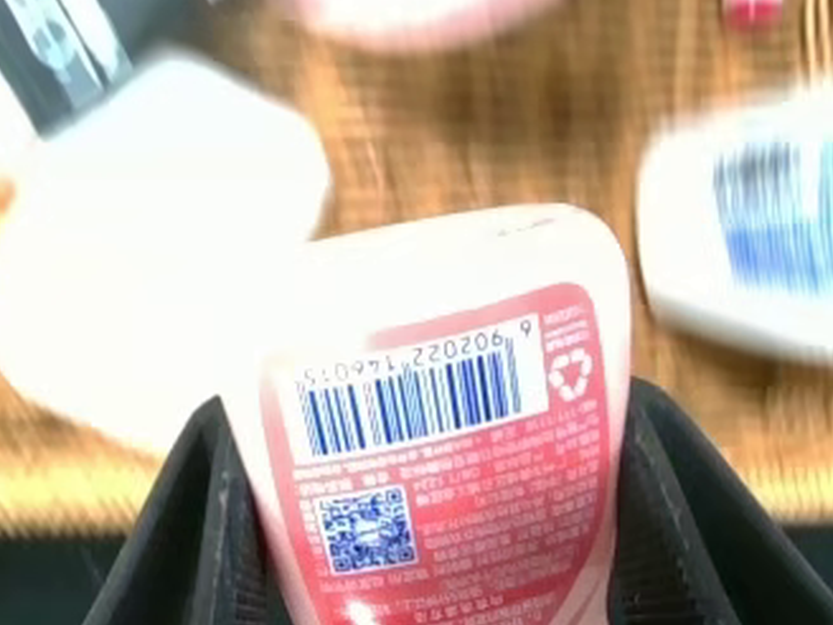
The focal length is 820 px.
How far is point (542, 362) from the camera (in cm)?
9.7
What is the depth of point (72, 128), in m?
0.184
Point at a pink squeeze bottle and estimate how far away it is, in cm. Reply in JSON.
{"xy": [422, 400], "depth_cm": 9.6}
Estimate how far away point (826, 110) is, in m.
0.175
